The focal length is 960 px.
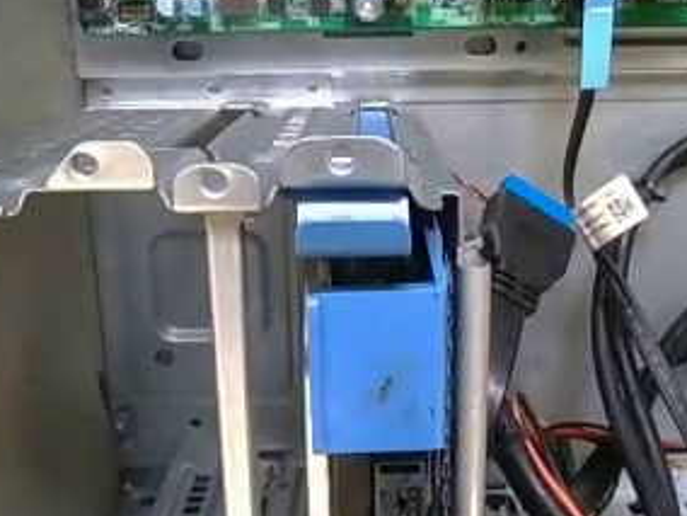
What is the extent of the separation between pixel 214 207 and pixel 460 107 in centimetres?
16.6

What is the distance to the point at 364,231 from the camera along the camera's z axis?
13.8 cm

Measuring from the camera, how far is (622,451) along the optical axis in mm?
260

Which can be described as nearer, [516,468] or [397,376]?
[397,376]

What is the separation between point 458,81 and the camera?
290 mm

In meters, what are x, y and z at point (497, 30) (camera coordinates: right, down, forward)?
(0.045, -0.065, 0.283)

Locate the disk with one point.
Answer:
(376, 359)

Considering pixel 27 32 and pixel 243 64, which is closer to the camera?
pixel 27 32

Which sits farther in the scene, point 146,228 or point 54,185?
point 146,228

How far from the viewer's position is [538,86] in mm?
291

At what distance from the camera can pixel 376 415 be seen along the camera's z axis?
0.487 feet

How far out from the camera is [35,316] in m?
0.237

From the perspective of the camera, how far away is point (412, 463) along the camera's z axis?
0.510 ft

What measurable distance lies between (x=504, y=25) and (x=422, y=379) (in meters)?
0.156

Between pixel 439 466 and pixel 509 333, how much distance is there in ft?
0.244

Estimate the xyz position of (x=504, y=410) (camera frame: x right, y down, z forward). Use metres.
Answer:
(0.037, 0.035, 0.218)

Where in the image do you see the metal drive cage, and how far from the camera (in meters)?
(146,359), 0.313 meters

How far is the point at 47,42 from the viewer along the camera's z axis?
254 mm

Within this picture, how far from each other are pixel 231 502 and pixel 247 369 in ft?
0.078
